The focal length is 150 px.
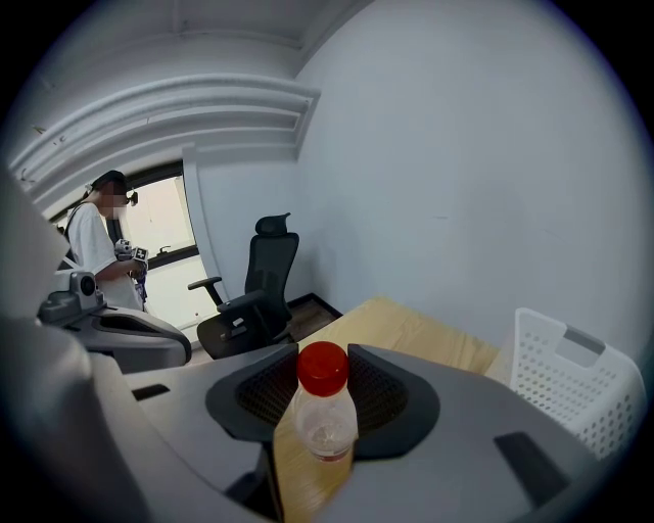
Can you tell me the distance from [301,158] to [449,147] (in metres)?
1.222

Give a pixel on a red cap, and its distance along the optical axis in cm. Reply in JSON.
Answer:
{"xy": [323, 370], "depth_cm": 8.7}

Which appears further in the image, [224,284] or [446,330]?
[224,284]

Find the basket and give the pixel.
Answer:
(573, 384)

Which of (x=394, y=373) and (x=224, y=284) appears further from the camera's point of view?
(x=224, y=284)

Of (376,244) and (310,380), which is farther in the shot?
(376,244)

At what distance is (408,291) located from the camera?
2.652 ft

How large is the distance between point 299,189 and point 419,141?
3.865 feet

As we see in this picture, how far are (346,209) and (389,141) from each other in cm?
50.2

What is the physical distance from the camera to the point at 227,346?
0.772 m

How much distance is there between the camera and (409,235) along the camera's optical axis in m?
0.718

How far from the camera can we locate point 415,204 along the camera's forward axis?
64.2 cm

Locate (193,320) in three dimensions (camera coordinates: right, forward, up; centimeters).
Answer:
(-144.4, 137.1, -59.5)

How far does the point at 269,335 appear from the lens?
0.821 m

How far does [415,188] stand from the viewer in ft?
2.017

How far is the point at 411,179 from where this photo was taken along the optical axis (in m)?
0.613

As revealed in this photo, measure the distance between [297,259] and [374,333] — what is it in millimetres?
1357

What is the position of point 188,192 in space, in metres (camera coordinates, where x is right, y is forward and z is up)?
(-1.097, 0.948, 0.601)

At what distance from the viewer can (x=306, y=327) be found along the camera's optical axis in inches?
59.93
